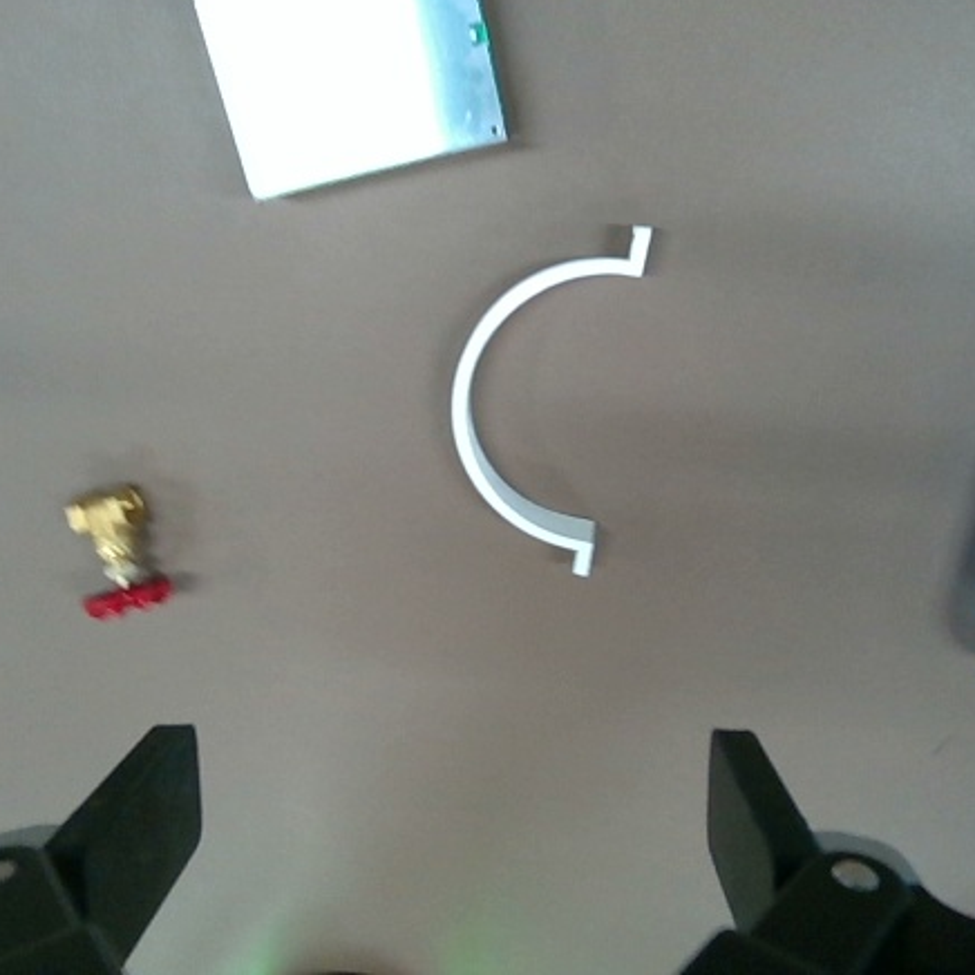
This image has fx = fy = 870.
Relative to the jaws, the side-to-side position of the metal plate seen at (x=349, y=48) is six centimetres left.
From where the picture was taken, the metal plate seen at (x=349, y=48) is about forty centimetres away.
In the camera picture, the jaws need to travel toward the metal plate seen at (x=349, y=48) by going up.
